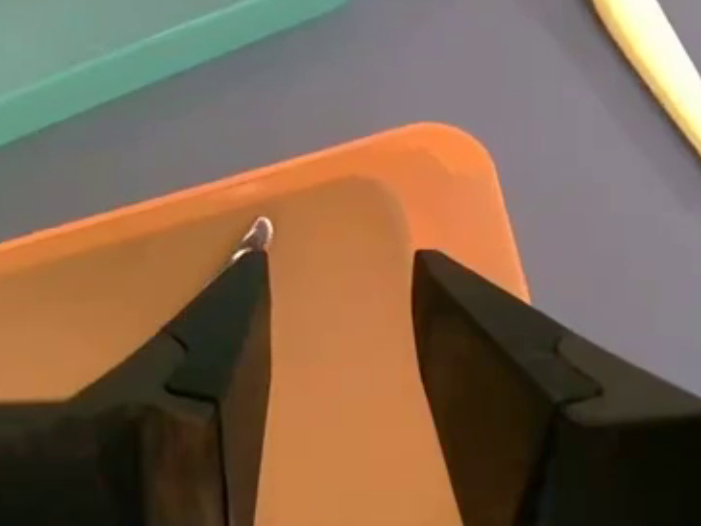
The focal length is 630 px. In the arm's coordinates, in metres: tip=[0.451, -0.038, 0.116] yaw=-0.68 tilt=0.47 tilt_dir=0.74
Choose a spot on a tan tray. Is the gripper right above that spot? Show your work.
Tan tray: pixel (50, 346)
Going straight down, the gripper lands at: (281, 276)
Gap right in the image ≈ -0.079 m
Gap up in the image ≈ -0.023 m
Image right, in the arm's axes = (cos(yaw), sin(yaw)) = (cos(-0.68), sin(-0.68)) = (0.778, -0.629)
Image up, in the arm's axes = (-sin(yaw), cos(yaw)) = (0.629, 0.778)
Move = gap right × image right + gap up × image up = -0.079 × (0.778, -0.629) + (-0.023) × (0.629, 0.778) = (-0.076, 0.032) m
Goal = tip + move = (0.451, -0.038) + (-0.076, 0.032) = (0.375, -0.006) m
Length of the move = √((-0.076)² + 0.032²) = 0.082 m
Lined up (within 0.02 m)? 0.082 ≥ 0.02, so no
